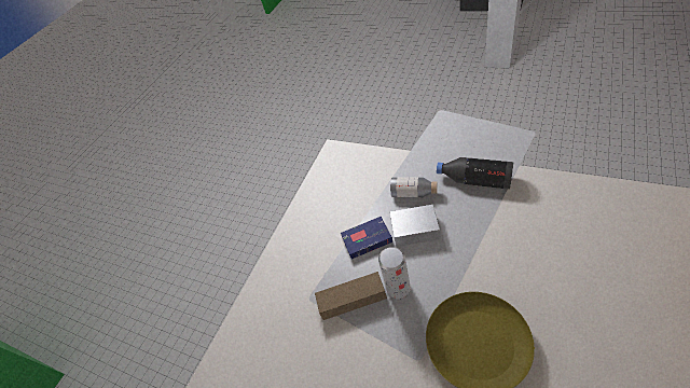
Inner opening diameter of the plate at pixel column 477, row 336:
19 centimeters
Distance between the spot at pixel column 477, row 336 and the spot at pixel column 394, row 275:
20 centimeters
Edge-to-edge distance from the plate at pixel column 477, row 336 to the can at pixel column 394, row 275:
7 centimeters
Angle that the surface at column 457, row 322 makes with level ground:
1 deg
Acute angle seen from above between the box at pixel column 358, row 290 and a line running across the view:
15 deg
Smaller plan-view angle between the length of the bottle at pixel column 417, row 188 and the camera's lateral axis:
11 deg
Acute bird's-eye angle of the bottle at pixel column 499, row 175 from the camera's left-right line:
19 deg
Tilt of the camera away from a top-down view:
41 deg
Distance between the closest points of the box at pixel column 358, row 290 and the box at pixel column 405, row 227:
9 centimeters
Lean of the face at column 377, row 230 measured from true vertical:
90 deg
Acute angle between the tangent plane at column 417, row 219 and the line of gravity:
90 deg
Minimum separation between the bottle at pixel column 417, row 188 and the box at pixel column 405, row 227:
4 centimeters
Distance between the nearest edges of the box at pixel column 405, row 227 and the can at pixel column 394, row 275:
8 centimeters
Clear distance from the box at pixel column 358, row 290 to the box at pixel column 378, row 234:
7 centimeters
